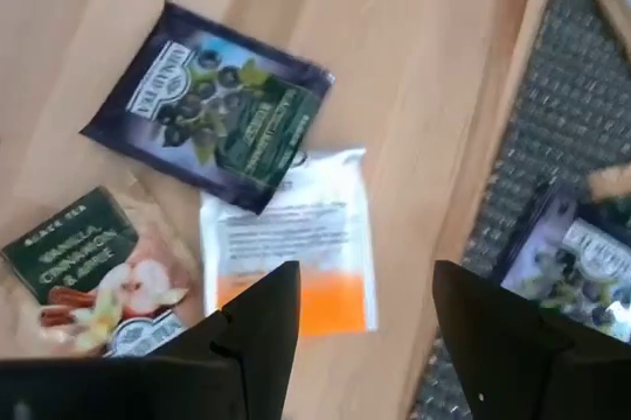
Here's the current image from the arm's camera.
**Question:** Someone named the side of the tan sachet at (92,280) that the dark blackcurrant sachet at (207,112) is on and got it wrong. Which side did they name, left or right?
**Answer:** Left.

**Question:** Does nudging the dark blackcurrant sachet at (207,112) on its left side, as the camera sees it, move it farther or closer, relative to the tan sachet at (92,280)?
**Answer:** Farther.

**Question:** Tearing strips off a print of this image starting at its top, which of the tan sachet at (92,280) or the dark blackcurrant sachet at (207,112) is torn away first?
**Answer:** The dark blackcurrant sachet.

